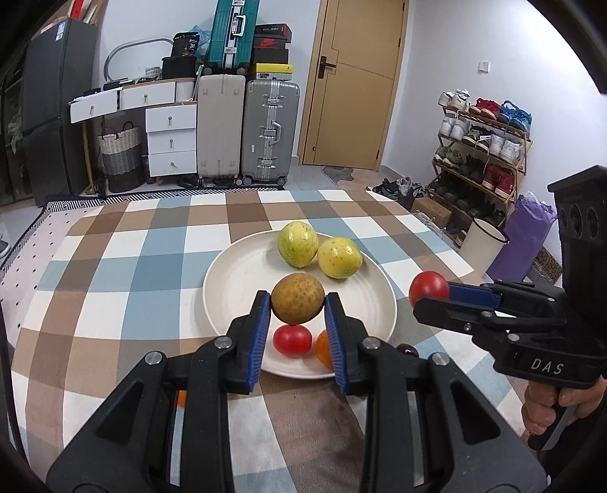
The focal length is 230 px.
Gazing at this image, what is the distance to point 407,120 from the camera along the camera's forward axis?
2214 millimetres

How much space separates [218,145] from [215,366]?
1794mm

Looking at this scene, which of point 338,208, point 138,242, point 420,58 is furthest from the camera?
point 420,58

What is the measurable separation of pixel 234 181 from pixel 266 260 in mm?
1600

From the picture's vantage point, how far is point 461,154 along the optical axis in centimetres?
151.5

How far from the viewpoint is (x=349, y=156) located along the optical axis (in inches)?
101.19

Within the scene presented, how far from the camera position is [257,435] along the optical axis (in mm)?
149

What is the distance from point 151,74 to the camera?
4.350ft

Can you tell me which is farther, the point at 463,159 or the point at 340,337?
the point at 463,159

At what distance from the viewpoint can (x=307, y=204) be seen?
0.524 meters

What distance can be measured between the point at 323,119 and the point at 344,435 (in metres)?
2.528

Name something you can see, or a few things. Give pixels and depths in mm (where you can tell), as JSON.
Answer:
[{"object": "brown speckled fruit", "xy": [298, 298], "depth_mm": 112}, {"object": "orange", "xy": [323, 348]}, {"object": "table", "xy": [113, 273], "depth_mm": 268}, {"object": "white plate", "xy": [227, 273], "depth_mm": 299}, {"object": "small tomato", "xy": [292, 340], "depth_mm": 211}]

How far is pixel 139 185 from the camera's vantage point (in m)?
1.646

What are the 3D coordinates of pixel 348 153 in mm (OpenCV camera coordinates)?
(590, -980, 2537)

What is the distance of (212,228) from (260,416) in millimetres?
320

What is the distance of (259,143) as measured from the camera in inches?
65.02

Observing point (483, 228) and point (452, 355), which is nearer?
point (452, 355)

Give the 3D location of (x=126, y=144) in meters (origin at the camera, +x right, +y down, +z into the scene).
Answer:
(-1.353, -0.739, 1.378)
